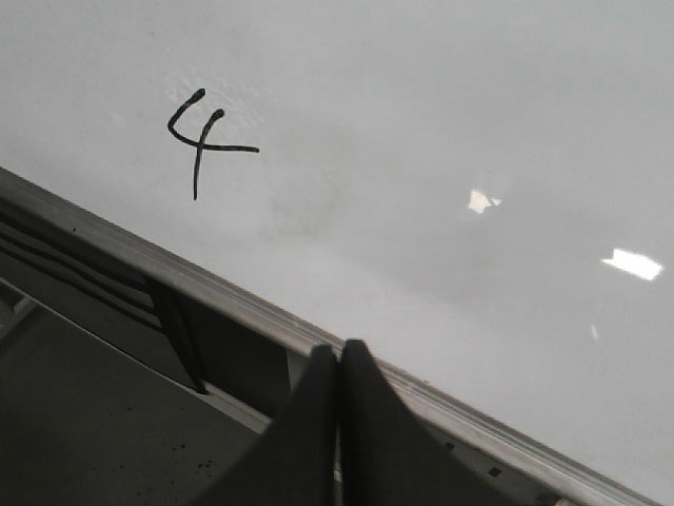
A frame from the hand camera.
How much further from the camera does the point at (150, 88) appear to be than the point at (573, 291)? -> Around 6.6 cm
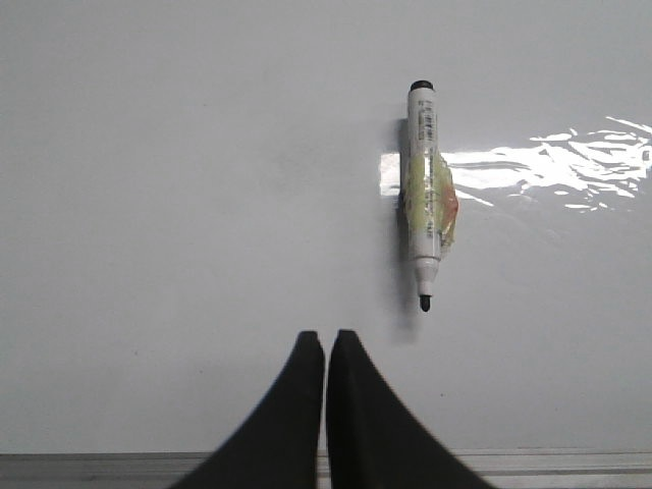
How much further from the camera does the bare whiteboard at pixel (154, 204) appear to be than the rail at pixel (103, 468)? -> Around 4.9 cm
